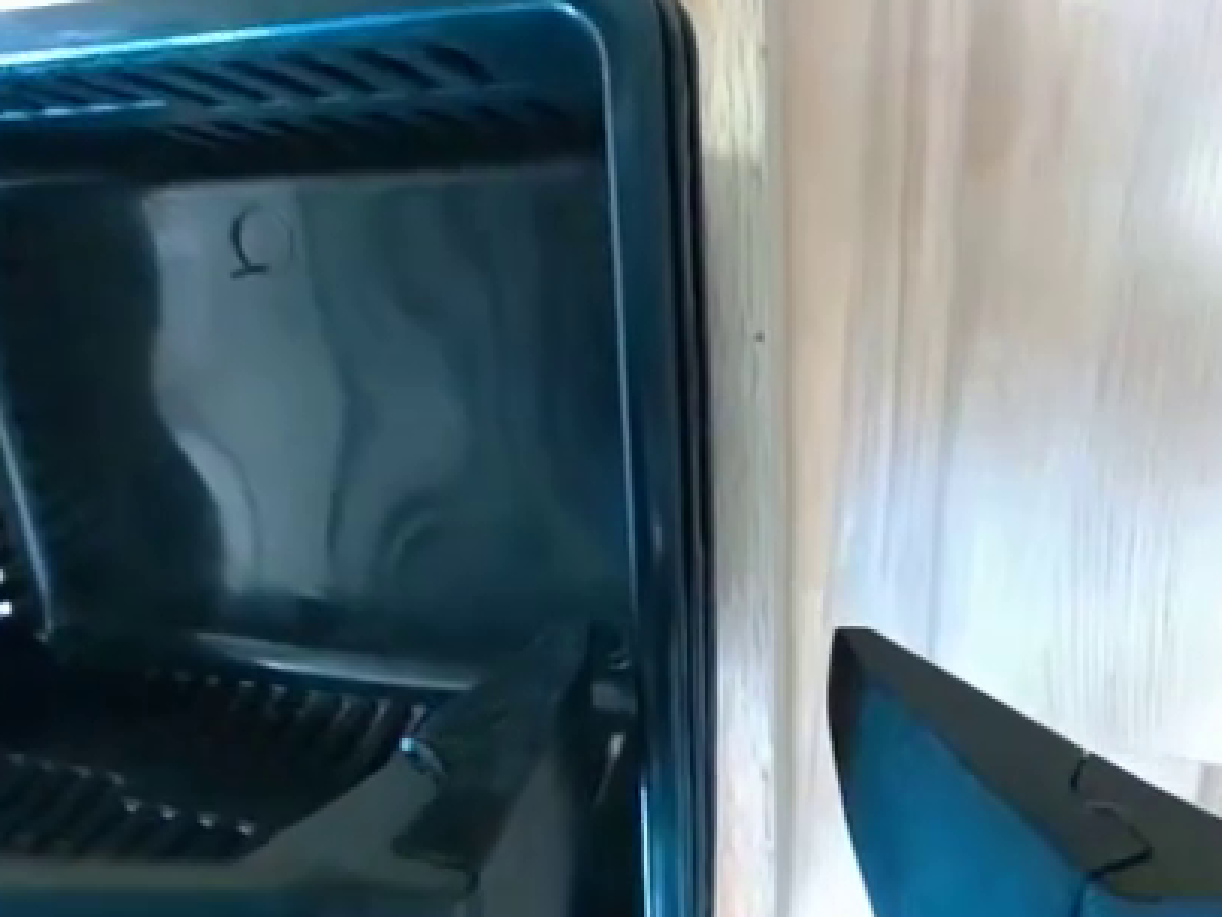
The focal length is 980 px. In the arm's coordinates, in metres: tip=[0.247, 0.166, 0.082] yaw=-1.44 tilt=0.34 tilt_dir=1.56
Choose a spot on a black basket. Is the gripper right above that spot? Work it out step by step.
Black basket: pixel (186, 282)
Where the gripper would land: (845, 472)
Gap right in the picture ≈ -0.136 m
Gap up in the picture ≈ 0.035 m
Picture right, in the arm's axes = (cos(yaw), sin(yaw)) = (cos(-1.44), sin(-1.44)) = (0.130, -0.991)
Picture up, in the arm's axes = (-sin(yaw), cos(yaw)) = (0.991, 0.130)
Move = gap right · picture right + gap up · picture up = -0.136 · (0.130, -0.991) + 0.035 · (0.991, 0.130) = (0.017, 0.139) m
Target = tip + move = (0.247, 0.166) + (0.017, 0.139) = (0.264, 0.305) m
Distance to move = √(0.017² + 0.139²) = 0.140 m
Lined up (within 0.02 m)? 0.140 ≥ 0.02, so no
